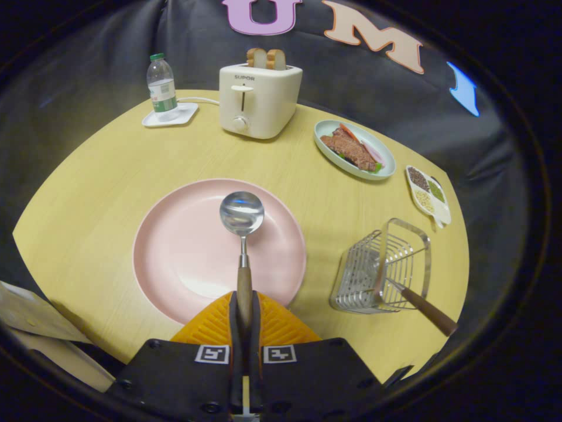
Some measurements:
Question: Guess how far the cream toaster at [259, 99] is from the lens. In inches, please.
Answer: about 10.7 in

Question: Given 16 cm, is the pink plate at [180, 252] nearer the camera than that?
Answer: no

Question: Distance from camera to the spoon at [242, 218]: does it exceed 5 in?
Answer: yes

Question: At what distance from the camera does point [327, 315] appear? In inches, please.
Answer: about 8.2 in

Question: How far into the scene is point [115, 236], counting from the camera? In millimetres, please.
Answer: about 202 mm

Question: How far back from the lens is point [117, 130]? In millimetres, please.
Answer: about 340 mm

